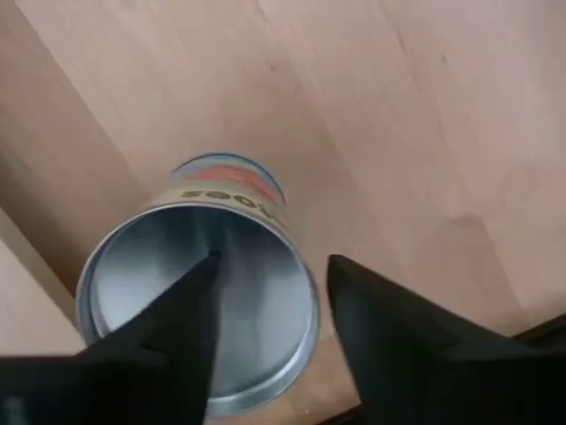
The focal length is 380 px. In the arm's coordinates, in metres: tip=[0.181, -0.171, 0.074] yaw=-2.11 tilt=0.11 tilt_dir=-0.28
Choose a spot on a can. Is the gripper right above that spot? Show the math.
Can: pixel (269, 355)
Spot straight below the gripper: (275, 275)
Offset right in the image ~ -0.001 m
Offset up in the image ~ -0.025 m
Image right, in the arm's axes = (cos(yaw), sin(yaw)) = (cos(-2.11), sin(-2.11)) = (-0.513, -0.858)
Image up, in the arm's axes = (-sin(yaw), cos(yaw)) = (0.858, -0.513)
Move = offset right * image right + offset up * image up = -0.001 * (-0.513, -0.858) + (-0.025) * (0.858, -0.513) = (-0.021, 0.014) m
Goal = tip + move = (0.181, -0.171) + (-0.021, 0.014) = (0.160, -0.157) m
Distance to move = sqrt((-0.021)**2 + 0.014**2) = 0.025 m
Lined up (within 0.02 m)? 0.025 >= 0.02, so no
